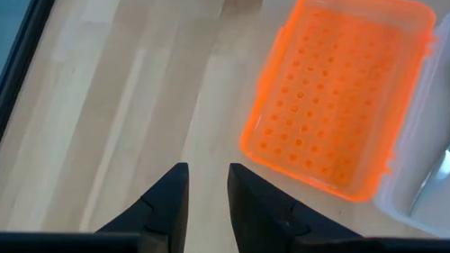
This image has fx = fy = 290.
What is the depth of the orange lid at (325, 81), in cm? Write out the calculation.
True span ≈ 15.1 cm
Endpoints: (267, 62), (405, 108)
Apparent span = √((405 - 267)² + (108 - 62)²) = 145 px
Depth = focal length · true span / apparent span = 290 · 15.1 / 145 = 30.2 cm
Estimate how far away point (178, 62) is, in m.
0.363
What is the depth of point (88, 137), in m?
0.361
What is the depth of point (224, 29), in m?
0.362
